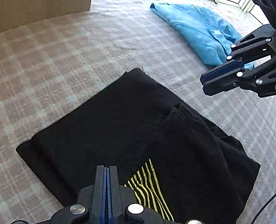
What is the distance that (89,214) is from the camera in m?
0.07

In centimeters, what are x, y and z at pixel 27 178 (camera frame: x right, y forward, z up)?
(-12.0, 17.4, -7.3)

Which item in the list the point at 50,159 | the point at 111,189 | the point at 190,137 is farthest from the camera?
the point at 190,137

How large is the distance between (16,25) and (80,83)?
18.3 centimetres

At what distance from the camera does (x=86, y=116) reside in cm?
23.6

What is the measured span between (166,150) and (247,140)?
213 millimetres

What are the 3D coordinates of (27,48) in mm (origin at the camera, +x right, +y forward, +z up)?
(-180, 265, 110)

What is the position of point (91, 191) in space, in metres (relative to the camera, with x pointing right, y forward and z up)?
(-0.023, 0.088, -0.041)

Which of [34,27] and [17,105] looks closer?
[17,105]

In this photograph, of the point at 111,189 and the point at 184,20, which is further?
the point at 184,20

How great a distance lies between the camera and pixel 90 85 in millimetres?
267

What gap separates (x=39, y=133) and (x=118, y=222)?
0.17m

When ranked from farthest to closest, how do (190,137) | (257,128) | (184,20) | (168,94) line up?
1. (184,20)
2. (257,128)
3. (168,94)
4. (190,137)

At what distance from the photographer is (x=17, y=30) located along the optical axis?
275 millimetres

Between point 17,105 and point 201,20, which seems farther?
point 201,20

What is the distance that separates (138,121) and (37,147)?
5.32 inches

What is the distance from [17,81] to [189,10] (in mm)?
572

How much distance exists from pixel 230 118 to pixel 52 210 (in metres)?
0.35

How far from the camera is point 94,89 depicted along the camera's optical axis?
10.48 inches

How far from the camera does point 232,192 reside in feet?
0.76

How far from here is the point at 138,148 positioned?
23.4 cm

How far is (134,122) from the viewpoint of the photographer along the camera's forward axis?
256 mm

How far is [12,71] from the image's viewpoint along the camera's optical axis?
232 mm
